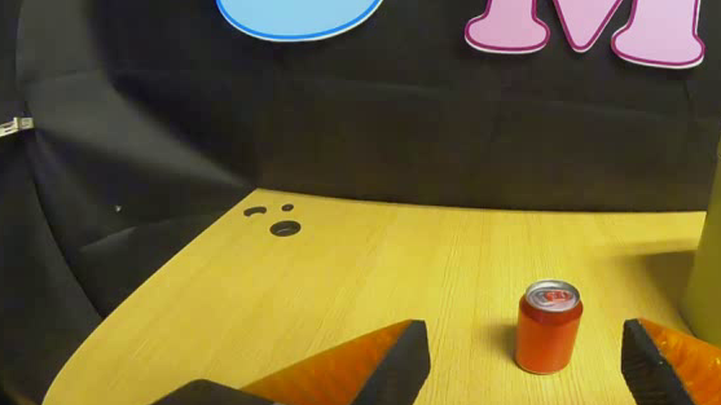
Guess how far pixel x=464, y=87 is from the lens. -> 0.560 meters
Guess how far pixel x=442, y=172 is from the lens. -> 0.667 meters
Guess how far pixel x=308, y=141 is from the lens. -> 0.694 meters
